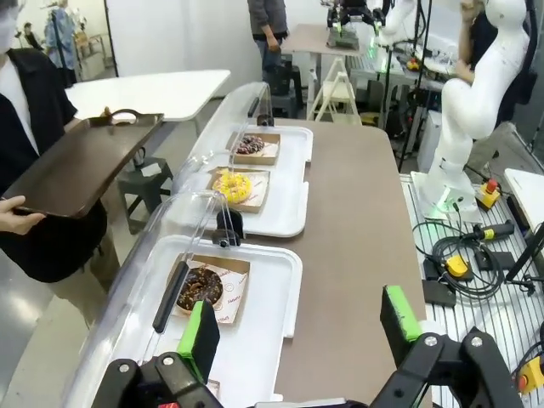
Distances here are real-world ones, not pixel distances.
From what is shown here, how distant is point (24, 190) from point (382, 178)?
2.800 ft

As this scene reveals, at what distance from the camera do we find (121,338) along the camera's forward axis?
12.25 inches

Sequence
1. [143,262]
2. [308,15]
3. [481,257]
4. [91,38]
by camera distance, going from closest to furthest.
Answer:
[143,262] → [481,257] → [308,15] → [91,38]

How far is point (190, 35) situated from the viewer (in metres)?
2.187

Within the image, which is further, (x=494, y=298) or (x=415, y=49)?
(x=415, y=49)

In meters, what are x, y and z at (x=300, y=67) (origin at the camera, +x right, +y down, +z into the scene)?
(0.280, -1.346, 2.729)

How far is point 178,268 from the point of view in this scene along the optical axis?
353 millimetres

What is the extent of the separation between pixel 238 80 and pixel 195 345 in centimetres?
290.0

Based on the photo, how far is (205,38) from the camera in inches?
90.03

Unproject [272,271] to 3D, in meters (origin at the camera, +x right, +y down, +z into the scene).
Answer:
(0.002, 0.120, 0.577)

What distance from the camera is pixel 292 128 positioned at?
95.1 centimetres

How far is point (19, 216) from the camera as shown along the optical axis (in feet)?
1.437

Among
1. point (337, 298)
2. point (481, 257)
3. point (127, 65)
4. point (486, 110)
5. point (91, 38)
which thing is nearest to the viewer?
point (337, 298)

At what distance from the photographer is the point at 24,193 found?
46.2 cm

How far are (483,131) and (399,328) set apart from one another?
77.5 cm

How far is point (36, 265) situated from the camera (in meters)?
0.637

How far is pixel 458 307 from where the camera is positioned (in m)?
0.651

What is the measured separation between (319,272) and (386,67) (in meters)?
1.883

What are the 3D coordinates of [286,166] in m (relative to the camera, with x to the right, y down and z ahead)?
(0.042, -0.114, 0.824)

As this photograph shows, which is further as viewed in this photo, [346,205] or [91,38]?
[91,38]

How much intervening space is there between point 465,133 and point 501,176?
2.166 m

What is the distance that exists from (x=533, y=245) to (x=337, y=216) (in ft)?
1.609
